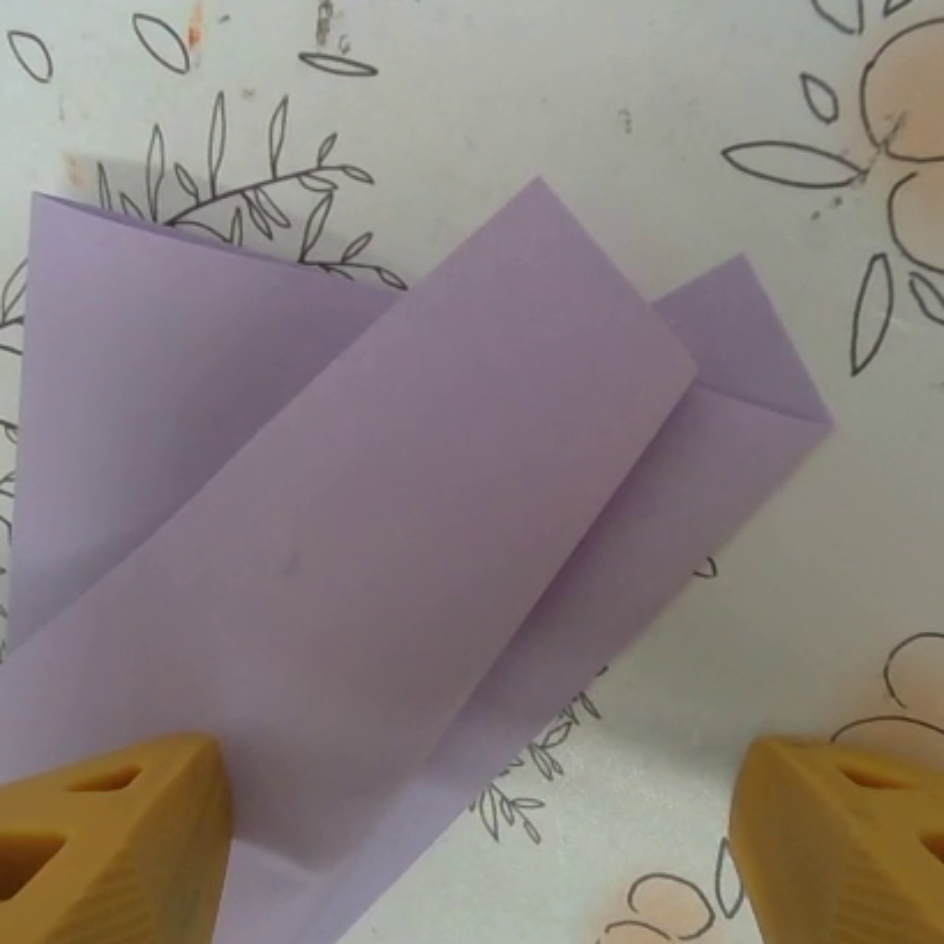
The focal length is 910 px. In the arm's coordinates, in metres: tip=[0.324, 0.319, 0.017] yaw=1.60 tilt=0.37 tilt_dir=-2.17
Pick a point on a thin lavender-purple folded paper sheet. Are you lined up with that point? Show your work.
Thin lavender-purple folded paper sheet: pixel (349, 564)
Spot straight below the gripper: (505, 753)
Gap right in the image ≈ -0.012 m
Gap up in the image ≈ 0.023 m
Image right, in the arm's axes = (cos(yaw), sin(yaw)) = (cos(1.60), sin(1.60)) = (-0.029, 1.000)
Image up, in the arm's axes = (-sin(yaw), cos(yaw)) = (-1.000, -0.029)
Move = gap right × image right + gap up × image up = -0.012 × (-0.029, 1.000) + 0.023 × (-1.000, -0.029) = (-0.023, -0.013) m
New position = tip + move = (0.324, 0.319) + (-0.023, -0.013) = (0.301, 0.306) m
Distance to move = √((-0.023)² + (-0.013)²) = 0.026 m
Lined up (within 0.02 m)? 0.026 ≥ 0.02, so no
